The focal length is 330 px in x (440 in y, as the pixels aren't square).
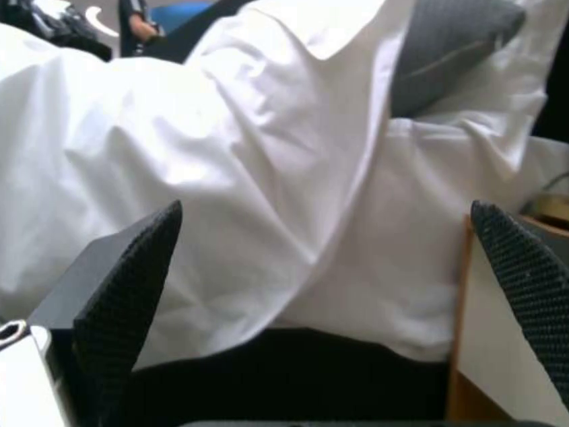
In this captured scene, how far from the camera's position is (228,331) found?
316 mm

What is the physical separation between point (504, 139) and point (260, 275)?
319 mm

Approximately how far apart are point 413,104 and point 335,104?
0.611 feet

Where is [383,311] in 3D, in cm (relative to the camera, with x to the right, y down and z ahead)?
(12.3, 9.1, 40.3)

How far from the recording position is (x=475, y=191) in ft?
1.312

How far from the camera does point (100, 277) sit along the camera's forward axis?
0.081 m

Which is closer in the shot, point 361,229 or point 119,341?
point 119,341

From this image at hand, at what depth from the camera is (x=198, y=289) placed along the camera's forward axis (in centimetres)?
31.0

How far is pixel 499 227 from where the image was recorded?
102 mm

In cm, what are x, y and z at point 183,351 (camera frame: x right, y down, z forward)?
(-9.6, 9.9, 31.7)

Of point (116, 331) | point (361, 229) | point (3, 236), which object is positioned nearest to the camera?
point (116, 331)

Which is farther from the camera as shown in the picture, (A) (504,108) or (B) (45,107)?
(A) (504,108)

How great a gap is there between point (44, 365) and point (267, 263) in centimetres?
25.4

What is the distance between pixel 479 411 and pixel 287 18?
440 mm

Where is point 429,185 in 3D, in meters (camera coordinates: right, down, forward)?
(0.179, -0.026, 0.393)

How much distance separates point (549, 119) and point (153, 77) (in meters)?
0.525

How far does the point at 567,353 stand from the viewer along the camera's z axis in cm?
7.7

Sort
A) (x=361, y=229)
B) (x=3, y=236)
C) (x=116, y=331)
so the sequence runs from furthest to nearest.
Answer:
(x=361, y=229), (x=3, y=236), (x=116, y=331)

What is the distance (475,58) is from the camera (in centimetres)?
38.4

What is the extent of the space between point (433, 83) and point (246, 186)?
0.269 meters

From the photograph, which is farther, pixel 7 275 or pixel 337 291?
pixel 337 291

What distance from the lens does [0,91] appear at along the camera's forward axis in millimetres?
273

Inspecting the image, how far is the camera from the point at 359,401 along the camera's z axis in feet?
1.437
